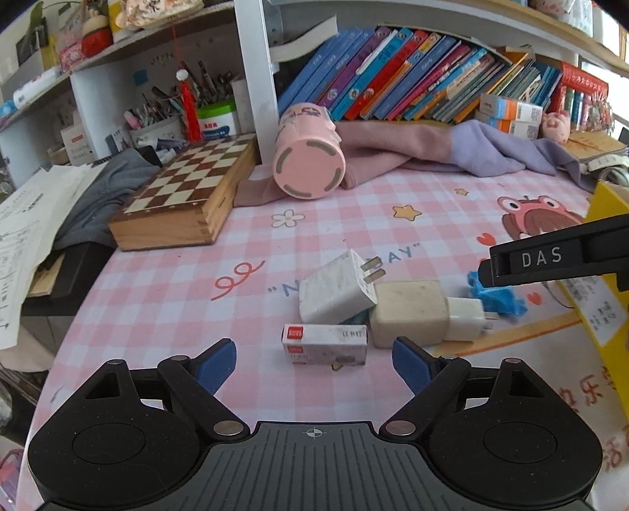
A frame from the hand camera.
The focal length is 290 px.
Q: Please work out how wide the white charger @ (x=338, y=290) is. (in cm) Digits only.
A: 5.9
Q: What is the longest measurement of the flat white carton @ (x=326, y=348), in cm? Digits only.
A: 5.4
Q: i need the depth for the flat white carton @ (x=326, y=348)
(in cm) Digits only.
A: 18.4
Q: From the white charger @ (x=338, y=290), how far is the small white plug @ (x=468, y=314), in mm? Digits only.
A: 95
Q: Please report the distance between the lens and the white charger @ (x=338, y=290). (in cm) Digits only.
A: 19.7
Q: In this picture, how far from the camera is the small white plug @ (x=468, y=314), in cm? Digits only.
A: 18.8
